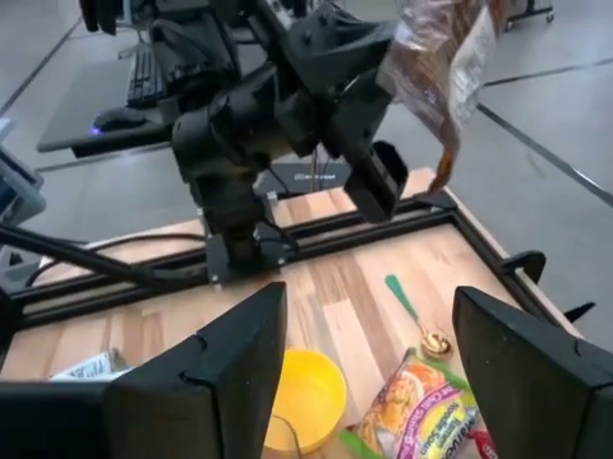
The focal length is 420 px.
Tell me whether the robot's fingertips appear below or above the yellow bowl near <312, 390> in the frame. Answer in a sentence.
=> In the frame, the robot's fingertips are above the yellow bowl near <312, 390>.
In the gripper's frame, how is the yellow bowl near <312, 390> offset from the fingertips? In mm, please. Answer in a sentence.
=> Go 36 mm to the left, 295 mm down and 297 mm forward.
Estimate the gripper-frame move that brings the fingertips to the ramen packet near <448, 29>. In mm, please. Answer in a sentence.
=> It's 34 mm to the right, 73 mm up and 82 mm forward in the gripper's frame.
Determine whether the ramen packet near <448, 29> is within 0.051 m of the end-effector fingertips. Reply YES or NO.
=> NO
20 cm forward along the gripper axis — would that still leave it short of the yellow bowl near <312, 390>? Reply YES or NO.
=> YES
